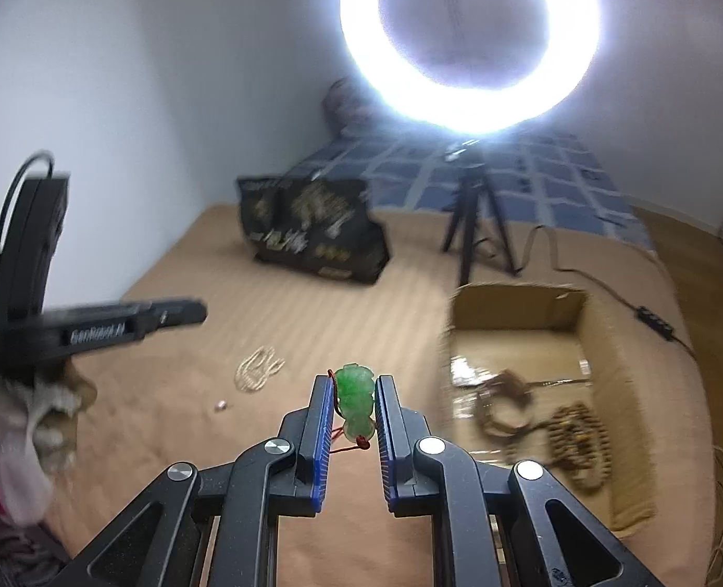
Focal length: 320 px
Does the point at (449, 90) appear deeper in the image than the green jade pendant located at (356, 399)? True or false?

True

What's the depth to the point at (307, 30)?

0.844 m

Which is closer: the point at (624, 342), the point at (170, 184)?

The point at (624, 342)

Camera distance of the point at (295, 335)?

0.387 m

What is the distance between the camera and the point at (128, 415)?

0.310 m

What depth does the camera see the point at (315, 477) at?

0.070 m

